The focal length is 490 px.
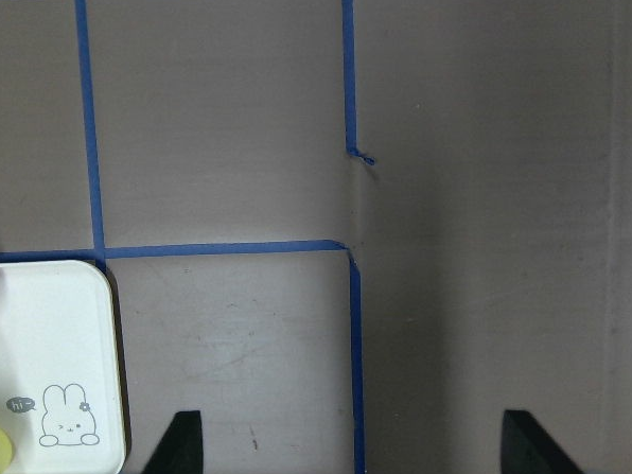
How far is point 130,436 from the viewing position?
0.481m

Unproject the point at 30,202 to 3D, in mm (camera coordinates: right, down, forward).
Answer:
(-268, -33, 462)

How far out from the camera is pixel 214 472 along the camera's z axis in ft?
1.586

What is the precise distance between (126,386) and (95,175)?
204mm

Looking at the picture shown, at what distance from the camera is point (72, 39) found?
1.467 feet

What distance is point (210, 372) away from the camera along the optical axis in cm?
47.5

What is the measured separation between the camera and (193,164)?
17.98 inches

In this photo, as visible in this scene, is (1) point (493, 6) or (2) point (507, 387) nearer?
(1) point (493, 6)

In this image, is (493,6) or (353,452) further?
(353,452)

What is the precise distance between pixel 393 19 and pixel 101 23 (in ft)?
0.864

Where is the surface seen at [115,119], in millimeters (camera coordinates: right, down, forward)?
(-184, -108, 454)

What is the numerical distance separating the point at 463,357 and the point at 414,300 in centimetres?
7.4

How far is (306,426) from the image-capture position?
47.8cm

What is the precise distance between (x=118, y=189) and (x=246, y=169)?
0.121 meters

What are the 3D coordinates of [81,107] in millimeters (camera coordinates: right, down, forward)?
(-215, -119, 453)

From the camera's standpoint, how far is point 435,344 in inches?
18.47

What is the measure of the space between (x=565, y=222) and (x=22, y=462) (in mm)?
574

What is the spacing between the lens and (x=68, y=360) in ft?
1.551

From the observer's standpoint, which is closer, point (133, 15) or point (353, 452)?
point (133, 15)

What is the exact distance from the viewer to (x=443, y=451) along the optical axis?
1.572ft

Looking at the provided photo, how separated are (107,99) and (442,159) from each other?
312mm
